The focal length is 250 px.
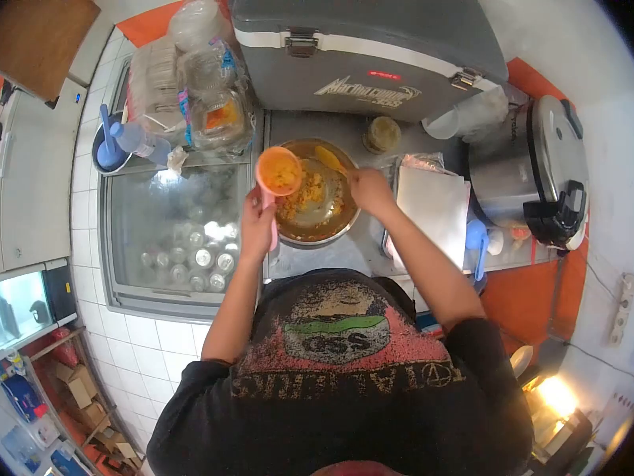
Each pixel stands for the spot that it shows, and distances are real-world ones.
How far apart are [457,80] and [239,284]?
1.823ft

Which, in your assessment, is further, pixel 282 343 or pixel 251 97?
pixel 251 97

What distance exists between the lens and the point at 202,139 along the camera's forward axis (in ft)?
1.621

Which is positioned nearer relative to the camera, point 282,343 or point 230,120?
point 282,343

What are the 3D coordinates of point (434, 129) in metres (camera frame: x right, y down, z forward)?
(0.371, -0.333, 0.641)

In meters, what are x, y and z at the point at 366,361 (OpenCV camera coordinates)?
(0.053, 0.130, 0.231)

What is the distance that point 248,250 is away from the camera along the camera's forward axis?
436 mm

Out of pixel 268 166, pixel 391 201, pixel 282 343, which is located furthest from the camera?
pixel 268 166

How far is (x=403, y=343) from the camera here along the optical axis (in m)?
0.244

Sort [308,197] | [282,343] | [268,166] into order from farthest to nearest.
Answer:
[308,197] → [268,166] → [282,343]

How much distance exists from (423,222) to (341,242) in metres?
0.244

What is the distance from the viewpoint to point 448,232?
66.4 centimetres

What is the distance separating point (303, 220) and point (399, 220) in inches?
11.41

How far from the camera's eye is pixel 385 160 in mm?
634

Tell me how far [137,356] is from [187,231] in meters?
1.568

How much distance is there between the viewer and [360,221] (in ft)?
2.209

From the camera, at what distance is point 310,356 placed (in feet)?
0.792

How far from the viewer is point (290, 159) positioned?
1.582ft

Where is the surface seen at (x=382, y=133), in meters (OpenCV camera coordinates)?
(0.169, -0.264, 0.568)

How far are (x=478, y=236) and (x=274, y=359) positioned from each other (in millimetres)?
727

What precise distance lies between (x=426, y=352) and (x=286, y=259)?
461 millimetres

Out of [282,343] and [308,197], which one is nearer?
[282,343]

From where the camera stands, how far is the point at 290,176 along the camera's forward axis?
48.5 centimetres
